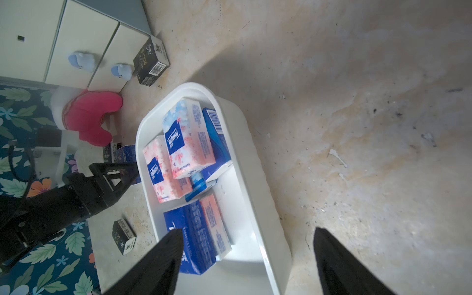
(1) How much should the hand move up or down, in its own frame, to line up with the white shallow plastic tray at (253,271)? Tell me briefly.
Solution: The white shallow plastic tray at (253,271) is 0.147 m down.
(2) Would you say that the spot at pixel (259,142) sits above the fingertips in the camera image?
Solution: Yes.
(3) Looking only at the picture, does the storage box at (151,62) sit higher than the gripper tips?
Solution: Yes.
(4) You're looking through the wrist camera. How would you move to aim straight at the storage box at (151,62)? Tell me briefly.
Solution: About 0.147 m left and 0.080 m up.
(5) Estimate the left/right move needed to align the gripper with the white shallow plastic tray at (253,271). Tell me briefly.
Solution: 0.014 m right, approximately.
